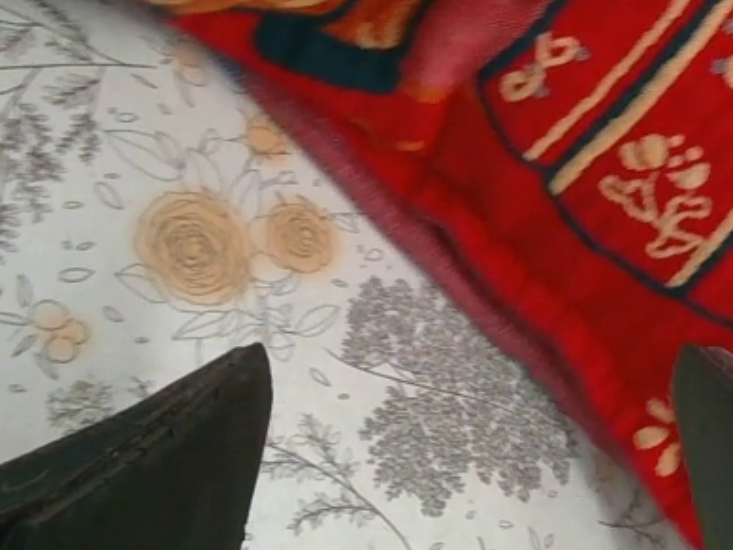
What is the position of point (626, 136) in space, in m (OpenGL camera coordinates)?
(0.090, 0.048, -0.269)

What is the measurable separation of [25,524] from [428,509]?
0.767ft

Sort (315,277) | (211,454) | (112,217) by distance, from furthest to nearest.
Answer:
1. (315,277)
2. (112,217)
3. (211,454)

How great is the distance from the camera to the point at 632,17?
0.253 metres

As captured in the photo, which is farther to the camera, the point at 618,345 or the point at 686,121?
the point at 618,345

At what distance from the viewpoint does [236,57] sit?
0.289 meters

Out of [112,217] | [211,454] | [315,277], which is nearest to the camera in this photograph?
[211,454]

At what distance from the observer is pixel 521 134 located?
10.99 inches

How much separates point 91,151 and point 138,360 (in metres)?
0.065

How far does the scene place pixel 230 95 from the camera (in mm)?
297

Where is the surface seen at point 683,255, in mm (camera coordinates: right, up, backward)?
(117, 7, -286)

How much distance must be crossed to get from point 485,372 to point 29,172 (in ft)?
0.603

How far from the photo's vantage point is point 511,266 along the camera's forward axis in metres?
0.323

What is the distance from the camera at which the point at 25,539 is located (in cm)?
7.5

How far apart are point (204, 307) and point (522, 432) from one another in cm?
14.8

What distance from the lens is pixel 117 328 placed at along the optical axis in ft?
0.810

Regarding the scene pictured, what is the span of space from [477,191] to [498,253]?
2.8 cm

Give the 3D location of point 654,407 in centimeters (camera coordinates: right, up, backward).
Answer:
(12.1, -5.6, -32.7)

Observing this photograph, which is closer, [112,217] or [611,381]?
[112,217]

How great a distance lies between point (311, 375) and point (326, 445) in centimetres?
2.4

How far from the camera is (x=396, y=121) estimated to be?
0.952ft

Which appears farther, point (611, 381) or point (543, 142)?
point (611, 381)

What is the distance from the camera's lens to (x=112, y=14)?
0.909ft
